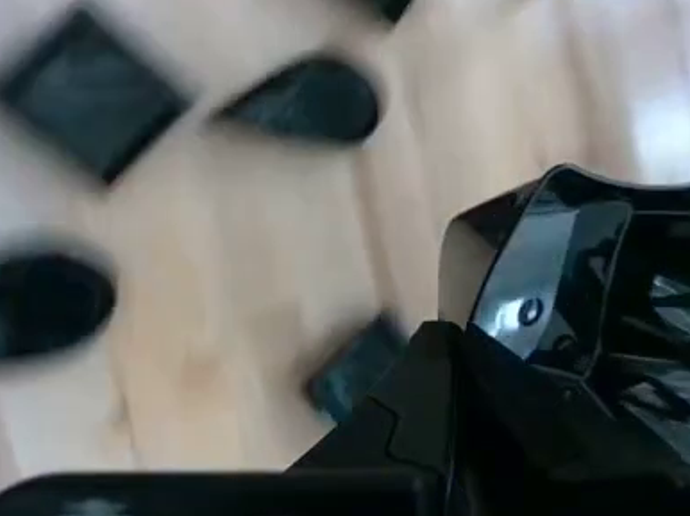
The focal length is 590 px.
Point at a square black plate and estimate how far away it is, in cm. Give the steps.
Position in the image: (90, 95)
Edges: (45, 139), (132, 51)
Apparent size = √((132 - 45)² + (139 - 51)²) = 124 px
Actual size ≈ 5.3 cm
Depth = focal length × actual size / apparent size = 590 × 5.3 / 124 = 25.2 cm
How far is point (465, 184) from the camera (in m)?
0.342
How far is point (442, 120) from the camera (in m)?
0.336
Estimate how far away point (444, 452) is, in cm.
6.3
